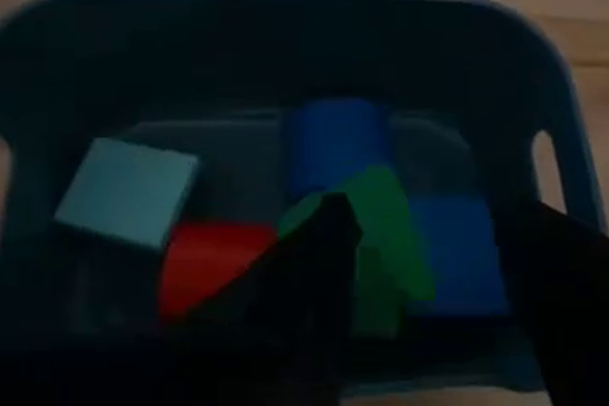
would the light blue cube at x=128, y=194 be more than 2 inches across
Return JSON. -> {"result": false}
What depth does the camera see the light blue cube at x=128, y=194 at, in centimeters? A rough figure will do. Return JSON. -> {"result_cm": 16}
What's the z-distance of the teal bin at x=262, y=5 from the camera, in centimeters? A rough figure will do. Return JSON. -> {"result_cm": 15}
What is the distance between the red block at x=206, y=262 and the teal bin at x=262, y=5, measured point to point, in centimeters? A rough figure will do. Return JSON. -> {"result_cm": 7}
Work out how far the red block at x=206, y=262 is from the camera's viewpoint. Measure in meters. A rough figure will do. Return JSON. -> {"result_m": 0.15}
